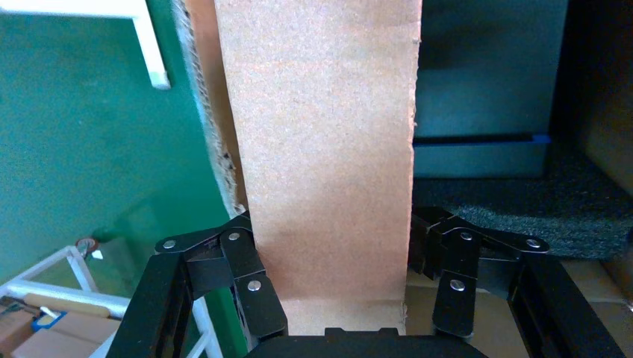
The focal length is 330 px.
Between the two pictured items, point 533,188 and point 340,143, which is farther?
point 533,188

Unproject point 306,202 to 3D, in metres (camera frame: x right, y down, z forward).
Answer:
(-0.004, 0.007, 0.113)

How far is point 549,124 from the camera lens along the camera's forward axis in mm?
345

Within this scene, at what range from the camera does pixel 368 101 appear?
0.326ft

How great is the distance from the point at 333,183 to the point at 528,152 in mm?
314

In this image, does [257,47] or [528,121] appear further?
[528,121]

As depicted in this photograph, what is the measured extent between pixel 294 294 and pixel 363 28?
0.315ft

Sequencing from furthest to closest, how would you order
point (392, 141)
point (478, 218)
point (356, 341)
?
1. point (478, 218)
2. point (392, 141)
3. point (356, 341)

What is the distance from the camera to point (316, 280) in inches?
4.85

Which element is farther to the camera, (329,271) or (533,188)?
(533,188)

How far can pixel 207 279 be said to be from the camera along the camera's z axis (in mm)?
117

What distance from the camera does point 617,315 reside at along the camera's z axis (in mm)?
258

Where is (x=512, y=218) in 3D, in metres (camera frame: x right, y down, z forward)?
(0.174, 0.031, 0.288)

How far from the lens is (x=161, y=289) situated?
95 millimetres

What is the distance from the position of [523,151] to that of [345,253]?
0.305m

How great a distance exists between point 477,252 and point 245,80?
0.095 meters

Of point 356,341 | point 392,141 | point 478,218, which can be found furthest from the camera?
point 478,218

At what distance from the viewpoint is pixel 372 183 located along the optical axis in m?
0.109

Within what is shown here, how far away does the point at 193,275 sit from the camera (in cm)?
11.5

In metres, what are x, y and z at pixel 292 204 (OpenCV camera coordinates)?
(-0.009, 0.008, 0.113)

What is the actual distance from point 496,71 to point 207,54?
312 mm

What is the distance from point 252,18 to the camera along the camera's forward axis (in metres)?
0.094

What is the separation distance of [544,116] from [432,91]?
118 millimetres
